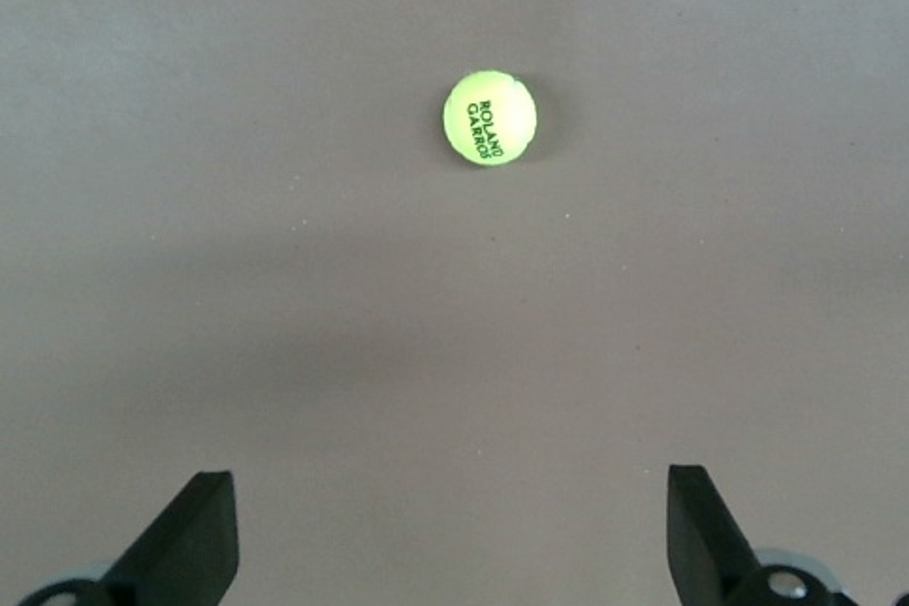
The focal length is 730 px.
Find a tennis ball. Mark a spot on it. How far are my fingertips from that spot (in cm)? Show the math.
Where the fingertips would meet: at (456, 485), depth ~ 16.4 cm
Tennis ball: at (490, 117), depth ~ 52.1 cm
Forward = object depth - fingertip depth = 52.1 - 16.4 = 35.7 cm
Right of the fingertips ~ 0.1 cm
Down from the fingertips ~ -12.8 cm
Straight-line distance = sqrt(forward**2 + right**2 + down**2) = sqrt(35.7**2 + 0.1**2 + (-12.8)**2) = 37.9 cm
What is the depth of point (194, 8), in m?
0.56
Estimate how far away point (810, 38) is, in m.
0.55
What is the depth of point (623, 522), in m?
0.64
